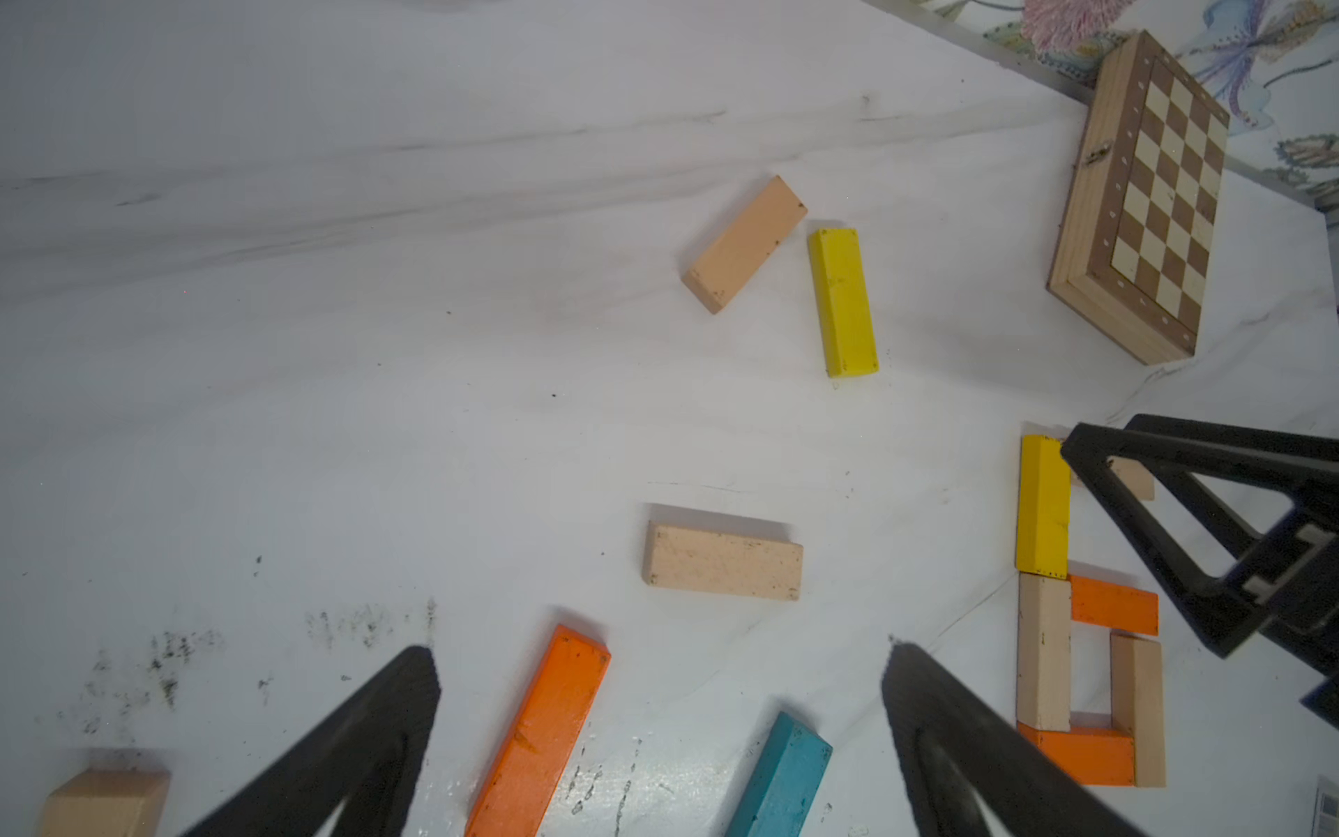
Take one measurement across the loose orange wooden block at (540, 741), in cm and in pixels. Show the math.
Physical size: about 3.1 cm
Opposite edges: (509, 728), (571, 755)
Apparent size = sqrt((571 - 509)^2 + (755 - 728)^2) = 68 px
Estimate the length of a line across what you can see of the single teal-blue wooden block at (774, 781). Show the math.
Physical size: about 3.4 cm
Opposite edges: (752, 772), (813, 799)
Apparent size = sqrt((813 - 752)^2 + (799 - 772)^2) = 67 px
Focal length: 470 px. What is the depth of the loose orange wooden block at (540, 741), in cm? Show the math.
Distance from the camera = focal length * physical size / apparent size = 470 * 3.1 / 68 = 21.4 cm
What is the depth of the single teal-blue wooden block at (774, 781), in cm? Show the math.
Distance from the camera = focal length * physical size / apparent size = 470 * 3.4 / 67 = 23.9 cm
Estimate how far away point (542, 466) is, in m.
0.243
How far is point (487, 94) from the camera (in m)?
0.258
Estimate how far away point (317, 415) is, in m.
0.217
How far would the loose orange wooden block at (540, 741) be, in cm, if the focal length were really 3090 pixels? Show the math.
Distance from the camera = focal length * physical size / apparent size = 3090 * 3.1 / 68 = 140.9 cm
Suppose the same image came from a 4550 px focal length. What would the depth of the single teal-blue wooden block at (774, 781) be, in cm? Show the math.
Distance from the camera = focal length * physical size / apparent size = 4550 * 3.4 / 67 = 230.9 cm
